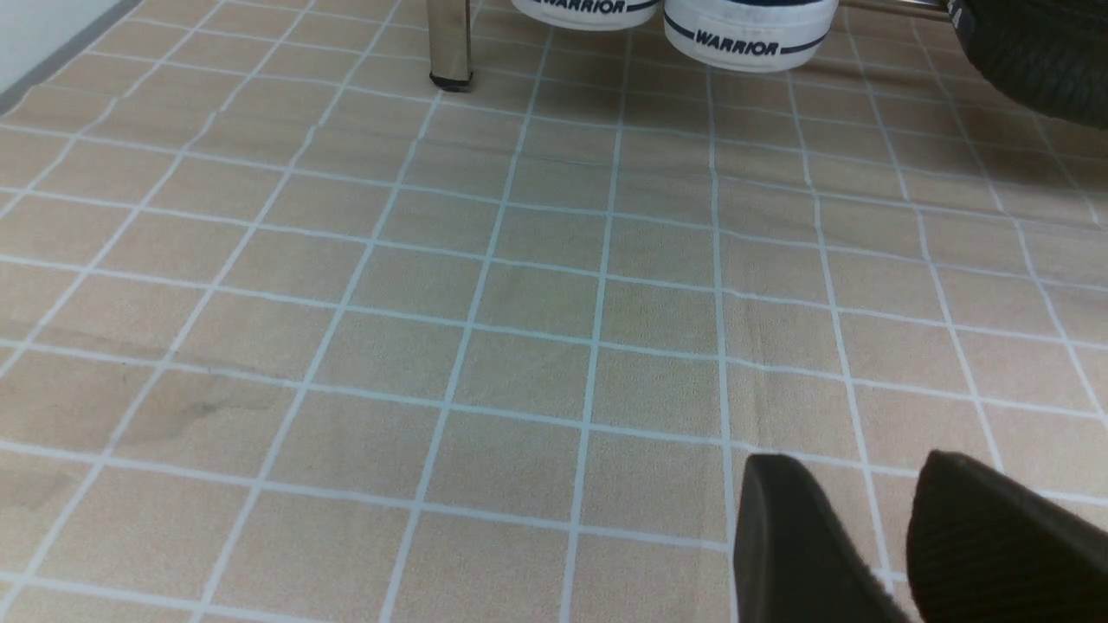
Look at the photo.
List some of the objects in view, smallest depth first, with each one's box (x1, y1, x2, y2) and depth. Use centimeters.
white Warrior container: [663, 0, 838, 73]; 28.7 cm
black round object: [950, 0, 1108, 129]; 32.9 cm

